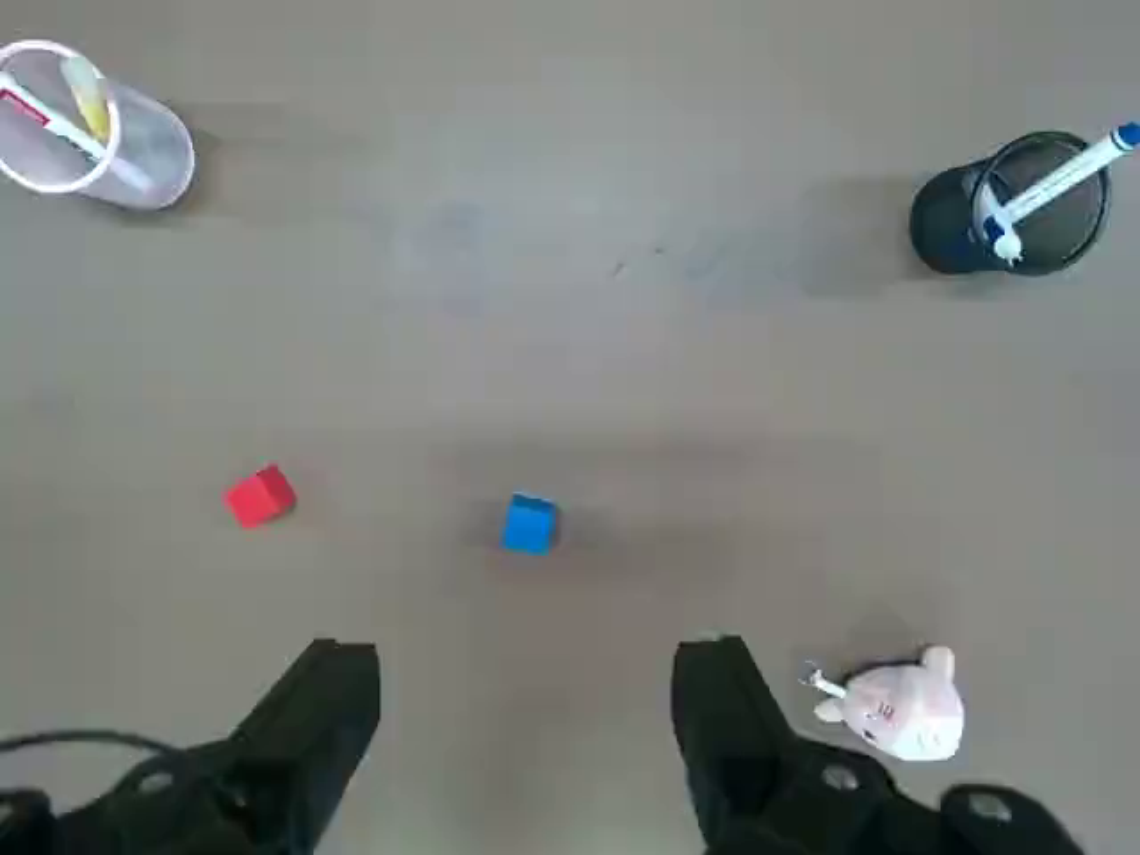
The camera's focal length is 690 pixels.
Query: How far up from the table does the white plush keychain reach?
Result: 6.5 centimetres.
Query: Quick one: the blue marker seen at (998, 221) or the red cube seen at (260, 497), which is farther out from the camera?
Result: The red cube.
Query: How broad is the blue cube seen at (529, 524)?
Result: 3.8 centimetres.
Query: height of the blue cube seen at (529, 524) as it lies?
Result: 3.4 centimetres.
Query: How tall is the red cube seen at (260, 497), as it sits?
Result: 3.6 centimetres.
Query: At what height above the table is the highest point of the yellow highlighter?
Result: 8.0 centimetres.
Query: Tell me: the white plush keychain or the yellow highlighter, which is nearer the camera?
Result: The yellow highlighter.
